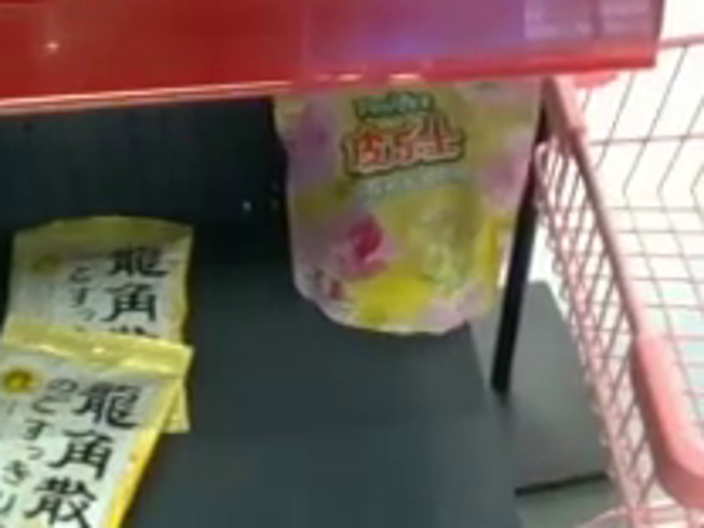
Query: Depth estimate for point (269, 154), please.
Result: Estimated at 83.6 centimetres.
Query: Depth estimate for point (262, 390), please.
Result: Estimated at 76.1 centimetres.
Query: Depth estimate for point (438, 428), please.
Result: Estimated at 74.9 centimetres.
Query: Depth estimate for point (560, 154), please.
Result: Estimated at 65.0 centimetres.
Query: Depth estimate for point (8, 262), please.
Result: Estimated at 82.5 centimetres.
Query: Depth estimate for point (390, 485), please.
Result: Estimated at 71.7 centimetres.
